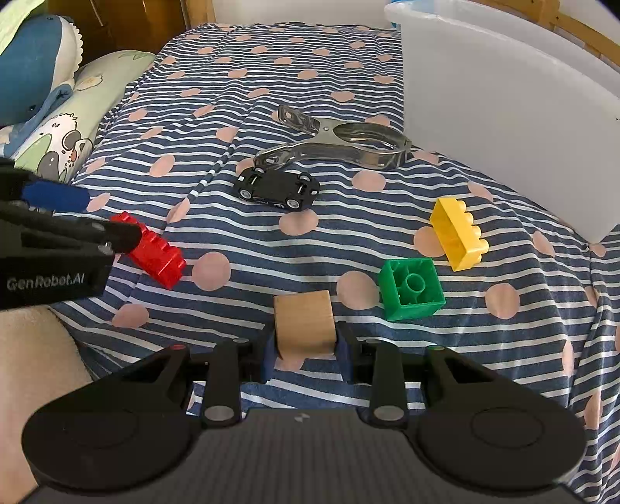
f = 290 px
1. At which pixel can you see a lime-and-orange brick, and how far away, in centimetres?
not in the image
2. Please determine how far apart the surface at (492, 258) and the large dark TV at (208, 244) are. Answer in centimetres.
not in the image
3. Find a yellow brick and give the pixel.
(458, 232)
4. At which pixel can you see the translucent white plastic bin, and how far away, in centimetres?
(503, 113), 15.5 centimetres
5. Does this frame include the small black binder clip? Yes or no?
no
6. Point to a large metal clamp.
(341, 145)
